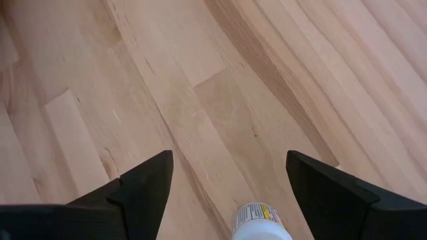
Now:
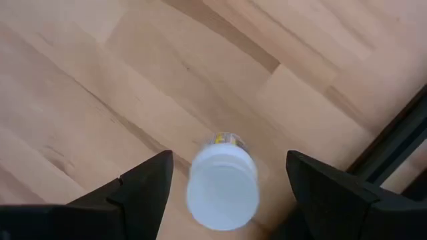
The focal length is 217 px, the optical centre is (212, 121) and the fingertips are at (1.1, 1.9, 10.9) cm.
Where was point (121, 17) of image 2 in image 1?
[217, 72]
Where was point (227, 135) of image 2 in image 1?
[272, 210]
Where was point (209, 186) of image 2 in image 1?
out of view
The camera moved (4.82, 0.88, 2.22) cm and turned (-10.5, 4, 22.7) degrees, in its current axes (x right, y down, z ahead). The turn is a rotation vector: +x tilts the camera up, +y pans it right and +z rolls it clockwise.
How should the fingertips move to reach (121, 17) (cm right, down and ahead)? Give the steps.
Match in image 1: (217, 72)
Lens distortion: small
Corrected for the turn = (217, 72) rotated by (10.5, -4, -22.7) degrees = (173, 34)
Shift in x = 173 − 121 = 52 px
Pixels from centre = 173 − 212 = -39 px
Depth = (focal length × move right − pixels from centre × move ahead) ÷ shift = (217 × 4.82 − (-39) × 2.22) ÷ 52 = (1045.94 − (-86.58)) ÷ 52 = 1132.52 ÷ 52 = 21.8 cm
Right of the camera = (x − centre x) × depth ÷ focal length = (121 − 212) × 21.8 ÷ 217 = -9.1 cm
Down from the camera = (y − centre y) × depth ÷ focal length = (17 − 121) × 21.8 ÷ 217 = -10.4 cm
From the fingertips = (right, down, depth) − fingertips = (-9.1, -10.4, 21.8) − (1.1, 1.9, 10.9) = (-10.2, -12.3, 10.9) cm
Between the fingers? no
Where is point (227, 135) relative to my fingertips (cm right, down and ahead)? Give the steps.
Match in image 1: (272, 210)
Lens distortion: small
Corrected for the turn = (272, 210) rotated by (10.5, -4, -22.7) degrees = (274, 141)
Shift in x = 274 − 227 = 47 px
Pixels from centre = 274 − 212 = 62 px
Depth = (focal length × move right − pixels from centre × move ahead) ÷ shift = (217 × 4.82 − 62 × 2.22) ÷ 47 = (1045.94 − 137.64) ÷ 47 = 908.3 ÷ 47 = 19.3 cm
Right of the camera = (x − centre x) × depth ÷ focal length = (227 − 212) × 19.3 ÷ 217 = 1.3 cm
Down from the camera = (y − centre y) × depth ÷ focal length = (135 − 121) × 19.3 ÷ 217 = 1.2 cm
From the fingertips = (right, down, depth) − fingertips = (1.3, 1.2, 19.3) − (1.1, 1.9, 10.9) = (0.2, -0.7, 8.4) cm
Between the fingers? no
